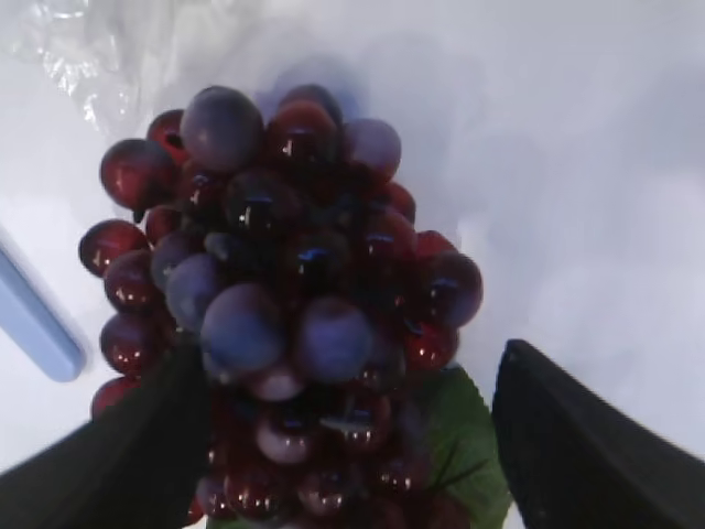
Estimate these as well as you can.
So how far away from us is pixel column 43, row 74 in this picture? Reply in plain English. Answer: 0.170 m, roughly.
delta depth pixel column 293, row 44 vs pixel column 524, row 441? Reply in plain English. Answer: Pixel column 293, row 44 is farther by 0.056 m.
How much is the distance from pixel column 678, row 46 to pixel column 293, row 44? Reply in plain English. Answer: It comes to 0.107 m.
